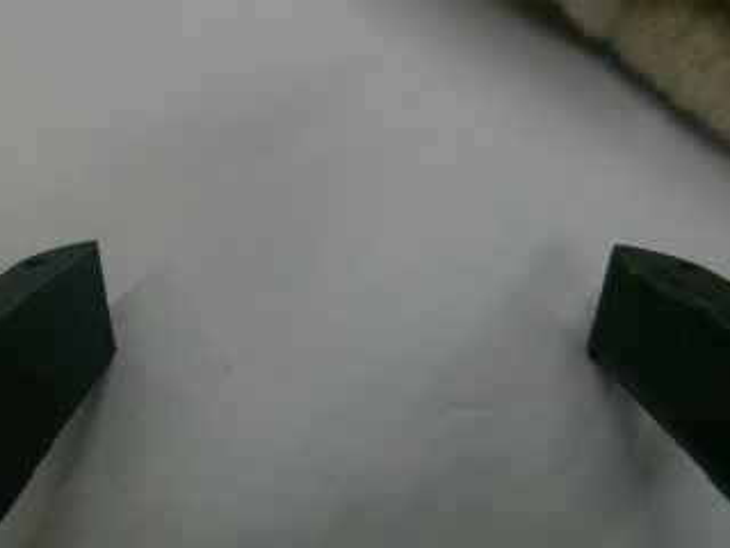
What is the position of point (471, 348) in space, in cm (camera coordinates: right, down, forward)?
(2.0, 1.4, 9.8)

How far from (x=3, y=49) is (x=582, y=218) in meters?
0.15

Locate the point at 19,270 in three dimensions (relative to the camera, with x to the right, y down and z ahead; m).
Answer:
(-0.051, -0.001, 0.068)

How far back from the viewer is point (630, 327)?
0.08 meters

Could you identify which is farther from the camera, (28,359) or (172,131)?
(172,131)

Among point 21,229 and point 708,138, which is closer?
point 21,229

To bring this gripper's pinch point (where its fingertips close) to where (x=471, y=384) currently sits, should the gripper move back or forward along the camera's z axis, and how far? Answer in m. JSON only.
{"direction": "back", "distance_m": 0.018}

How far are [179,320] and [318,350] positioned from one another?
2.8cm

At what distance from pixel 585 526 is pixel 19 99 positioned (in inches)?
5.85

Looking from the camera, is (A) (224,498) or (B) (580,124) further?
(B) (580,124)

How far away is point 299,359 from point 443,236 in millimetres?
41

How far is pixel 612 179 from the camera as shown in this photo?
0.12 meters

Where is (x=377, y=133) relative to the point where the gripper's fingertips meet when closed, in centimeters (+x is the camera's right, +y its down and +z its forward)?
(0.3, -4.0, 0.5)

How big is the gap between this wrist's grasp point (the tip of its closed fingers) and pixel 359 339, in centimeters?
1.8

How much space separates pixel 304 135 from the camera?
0.378 ft

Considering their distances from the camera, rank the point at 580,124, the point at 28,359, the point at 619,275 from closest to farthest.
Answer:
the point at 28,359 < the point at 619,275 < the point at 580,124

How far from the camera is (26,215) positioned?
0.10 m

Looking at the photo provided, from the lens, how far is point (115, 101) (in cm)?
11.3

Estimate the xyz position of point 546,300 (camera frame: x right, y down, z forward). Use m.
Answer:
(0.037, 0.005, 0.105)

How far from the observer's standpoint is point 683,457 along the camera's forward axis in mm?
94

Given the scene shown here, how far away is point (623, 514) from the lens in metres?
0.09

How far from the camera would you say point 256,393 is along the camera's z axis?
89 mm

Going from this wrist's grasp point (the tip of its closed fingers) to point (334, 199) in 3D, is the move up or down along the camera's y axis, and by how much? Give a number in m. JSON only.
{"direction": "up", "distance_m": 0.023}

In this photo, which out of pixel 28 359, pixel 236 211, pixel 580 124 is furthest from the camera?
pixel 580 124

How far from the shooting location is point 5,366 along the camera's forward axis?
0.188 ft

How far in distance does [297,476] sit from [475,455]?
3.2 cm

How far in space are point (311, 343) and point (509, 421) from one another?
0.128 ft
